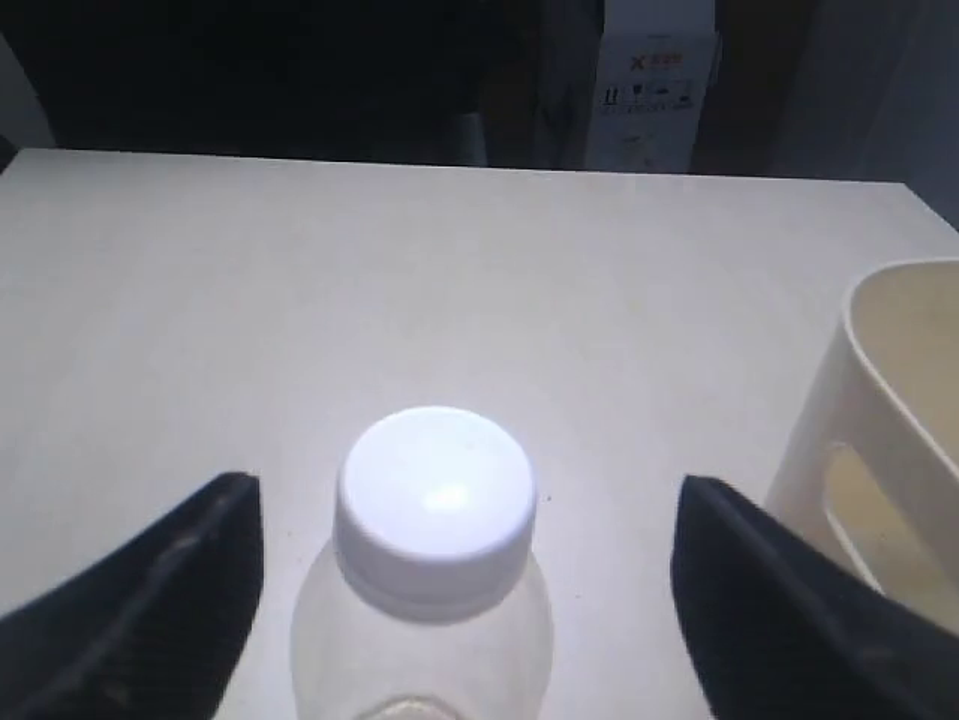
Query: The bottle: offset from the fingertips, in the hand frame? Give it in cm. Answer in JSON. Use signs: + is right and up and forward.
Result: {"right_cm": -0.9, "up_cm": -2.2, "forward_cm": 0.3}
